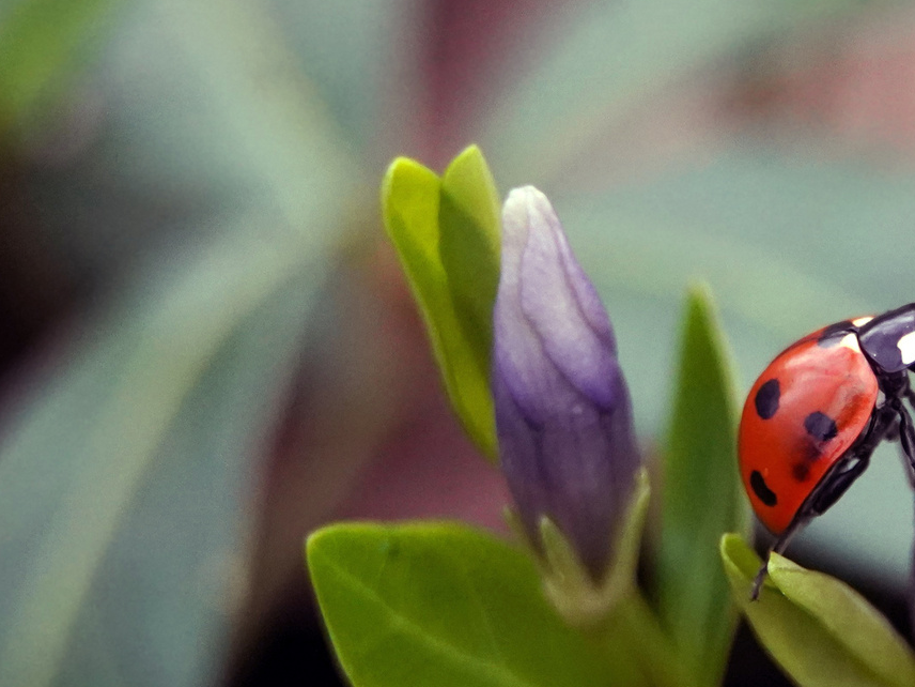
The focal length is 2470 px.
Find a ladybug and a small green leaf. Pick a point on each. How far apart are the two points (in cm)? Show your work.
Ladybug: at (843, 413), depth ≈ 6.6 cm
Small green leaf: at (698, 497), depth ≈ 6.7 cm
Difference across the image ≈ 0.4 cm
Depth difference = 6.7 - 6.6 = 0.1 cm
Straight-line distance = sqrt(difference across the image^2 + depth difference^2) = sqrt(0.4^2 + 0.1^2) = 0.4 cm
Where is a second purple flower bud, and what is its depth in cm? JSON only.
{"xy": [558, 387], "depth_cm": 6.0}
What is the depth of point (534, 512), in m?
0.06
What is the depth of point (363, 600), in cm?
6.3
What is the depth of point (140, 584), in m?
0.10
